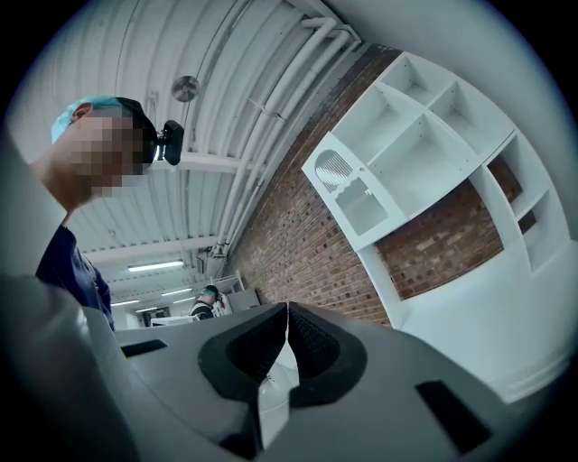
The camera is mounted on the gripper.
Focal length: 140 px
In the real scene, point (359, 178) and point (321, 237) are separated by 2ft, point to point.
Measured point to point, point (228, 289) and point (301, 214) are 11ft apart.
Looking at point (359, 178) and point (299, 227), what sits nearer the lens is point (359, 178).
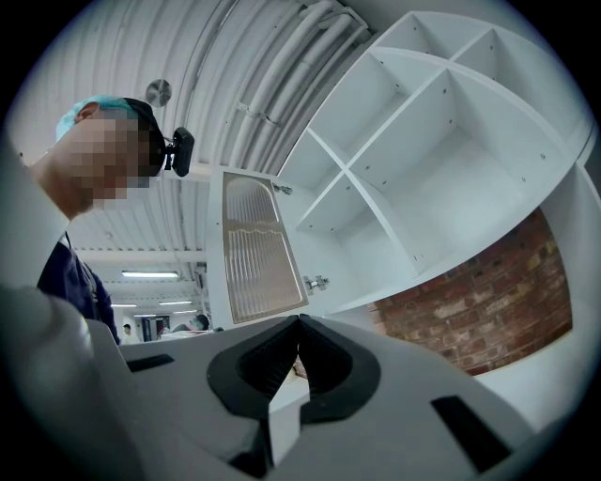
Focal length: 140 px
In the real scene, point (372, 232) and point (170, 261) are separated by 11ft, point to point.
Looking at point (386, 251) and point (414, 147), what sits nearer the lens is point (414, 147).
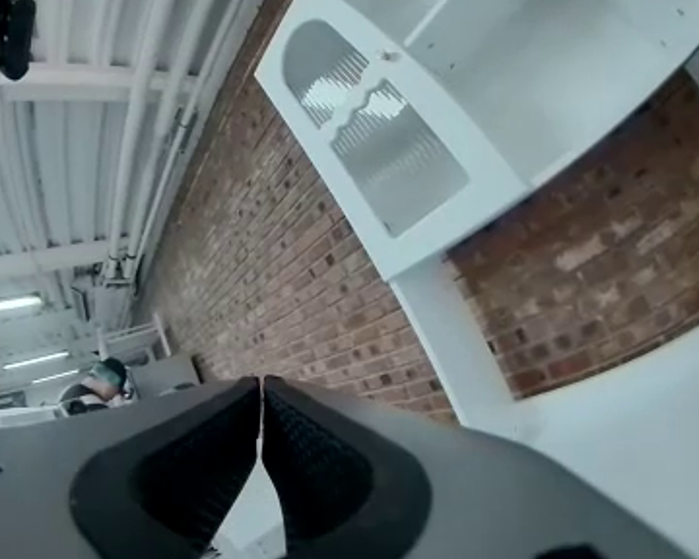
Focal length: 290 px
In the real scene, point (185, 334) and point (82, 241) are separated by 5ft, point to point.
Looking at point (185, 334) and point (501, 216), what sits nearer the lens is point (501, 216).
